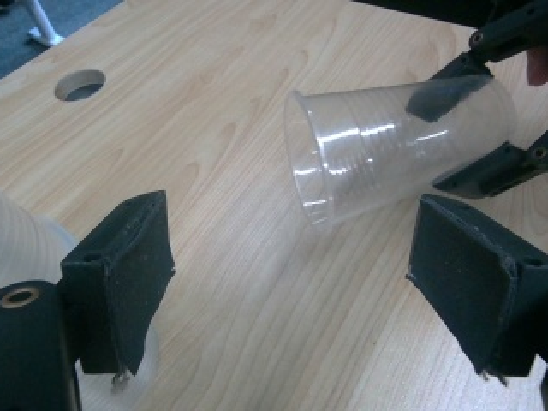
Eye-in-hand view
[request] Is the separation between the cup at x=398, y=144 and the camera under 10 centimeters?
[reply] No
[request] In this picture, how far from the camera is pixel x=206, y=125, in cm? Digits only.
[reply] 30.5
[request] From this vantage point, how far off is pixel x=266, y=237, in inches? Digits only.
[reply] 9.4
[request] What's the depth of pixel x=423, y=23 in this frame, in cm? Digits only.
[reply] 37.8
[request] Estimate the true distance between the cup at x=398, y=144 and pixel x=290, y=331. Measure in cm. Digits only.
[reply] 11.2
